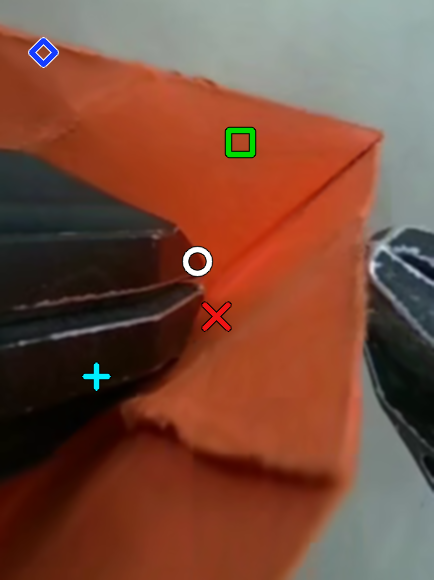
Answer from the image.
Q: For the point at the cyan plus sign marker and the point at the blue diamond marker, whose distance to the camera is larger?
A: point at the blue diamond marker
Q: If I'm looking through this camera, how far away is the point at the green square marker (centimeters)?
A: 10.2
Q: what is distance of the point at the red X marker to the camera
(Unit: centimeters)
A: 8.7
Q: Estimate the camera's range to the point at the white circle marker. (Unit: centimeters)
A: 7.9
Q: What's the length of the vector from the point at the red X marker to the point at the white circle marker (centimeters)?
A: 1.1
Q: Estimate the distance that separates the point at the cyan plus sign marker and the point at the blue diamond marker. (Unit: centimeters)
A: 5.1
